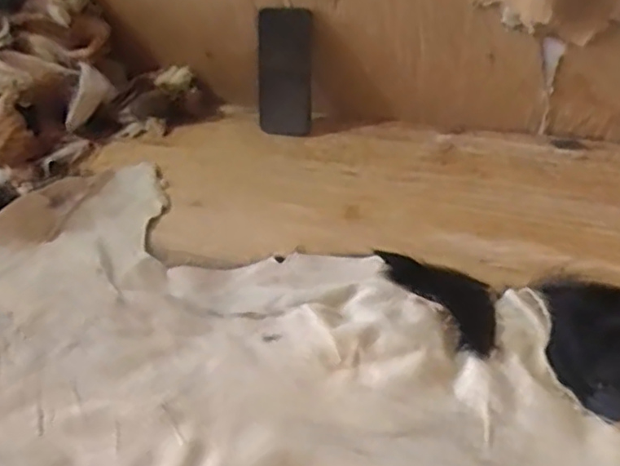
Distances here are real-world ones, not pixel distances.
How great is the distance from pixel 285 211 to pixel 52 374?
0.288 metres

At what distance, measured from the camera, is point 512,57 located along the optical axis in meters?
0.741

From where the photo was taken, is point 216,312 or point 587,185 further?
point 587,185

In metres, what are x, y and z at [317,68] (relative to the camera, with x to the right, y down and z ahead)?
(0.010, -0.218, 0.839)

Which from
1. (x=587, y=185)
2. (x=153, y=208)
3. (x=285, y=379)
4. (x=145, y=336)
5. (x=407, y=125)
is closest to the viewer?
(x=285, y=379)

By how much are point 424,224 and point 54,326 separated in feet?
1.238

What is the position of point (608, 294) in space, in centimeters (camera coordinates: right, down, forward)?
(25.2, 5.2, 52.0)

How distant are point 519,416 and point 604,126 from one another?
1.428ft

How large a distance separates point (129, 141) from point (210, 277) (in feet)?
1.172

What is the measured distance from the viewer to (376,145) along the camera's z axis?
0.814 metres

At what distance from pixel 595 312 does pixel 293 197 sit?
367 mm

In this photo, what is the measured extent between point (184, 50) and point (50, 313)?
47.6 cm

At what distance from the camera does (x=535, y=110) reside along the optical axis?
0.772 metres

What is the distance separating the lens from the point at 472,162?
75.6cm

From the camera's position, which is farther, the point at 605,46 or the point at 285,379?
the point at 605,46

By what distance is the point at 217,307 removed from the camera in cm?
61.6

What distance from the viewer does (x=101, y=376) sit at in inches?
22.17

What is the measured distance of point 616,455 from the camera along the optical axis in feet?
1.407

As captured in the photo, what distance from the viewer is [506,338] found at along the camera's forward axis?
1.708 ft

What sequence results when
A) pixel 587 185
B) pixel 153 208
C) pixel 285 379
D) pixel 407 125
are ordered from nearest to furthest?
pixel 285 379
pixel 587 185
pixel 153 208
pixel 407 125

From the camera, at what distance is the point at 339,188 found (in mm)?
757

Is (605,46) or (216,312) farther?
(605,46)

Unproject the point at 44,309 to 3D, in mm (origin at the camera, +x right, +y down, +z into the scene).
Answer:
(-251, 73, 624)
